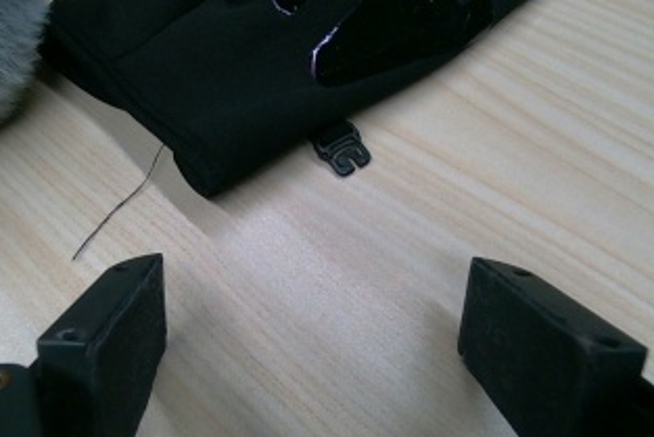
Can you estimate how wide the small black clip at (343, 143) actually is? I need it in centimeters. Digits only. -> 1.3
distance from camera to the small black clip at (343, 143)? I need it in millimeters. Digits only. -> 129
